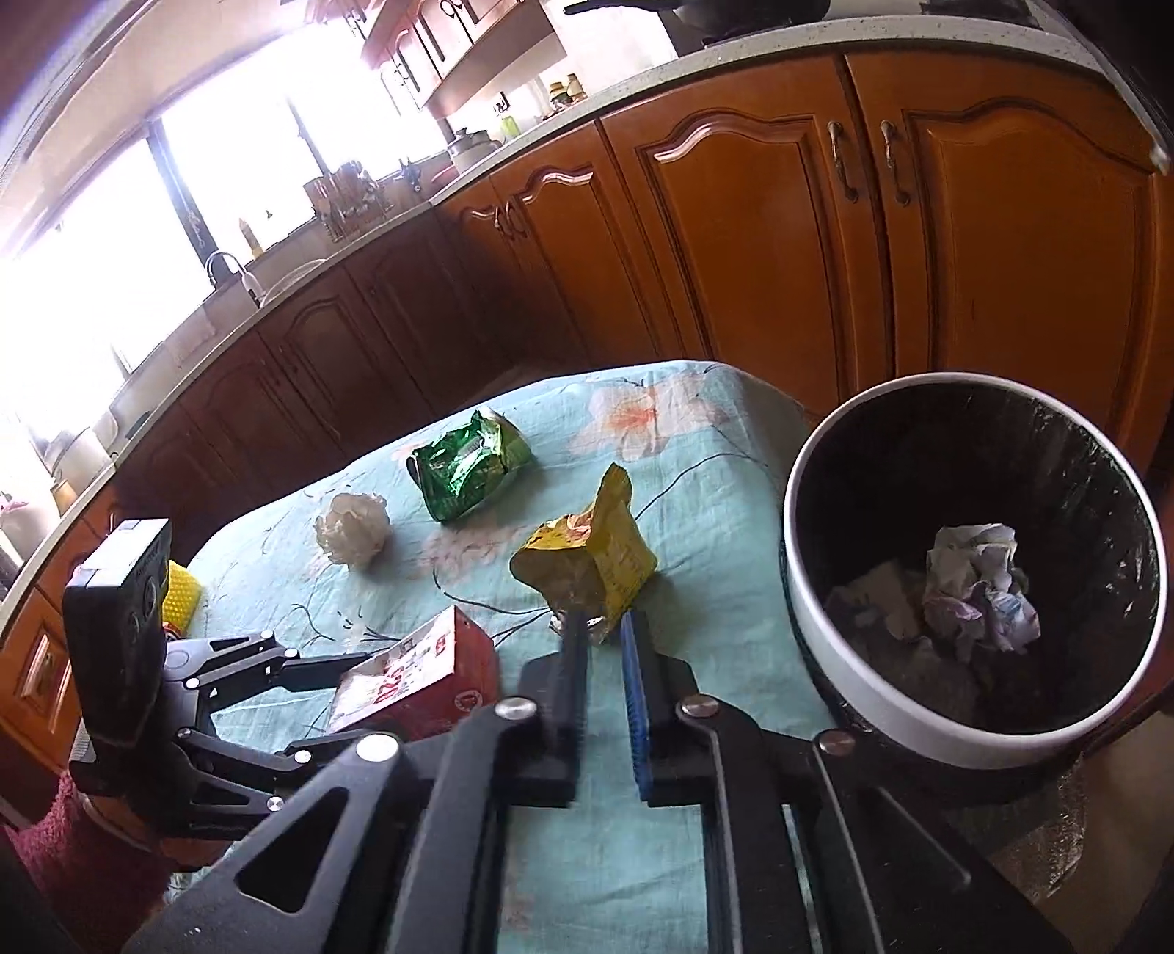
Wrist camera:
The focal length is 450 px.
Prompt: Suppose someone pokes the tissue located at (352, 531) so it slides right in the picture; does it go toward the centre or away from the centre of the frame?
Response: toward the centre

Prompt: Facing the lens head-on, would the tissue be off to your left or right?
Response: right

Prompt: With depth measured from the camera, does `depth(the tissue) < depth(the yellow wrapper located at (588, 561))` hold?
Response: no

Prompt: Would the tissue need a longer hook than the yellow wrapper to pull it in to the camera?
Response: yes

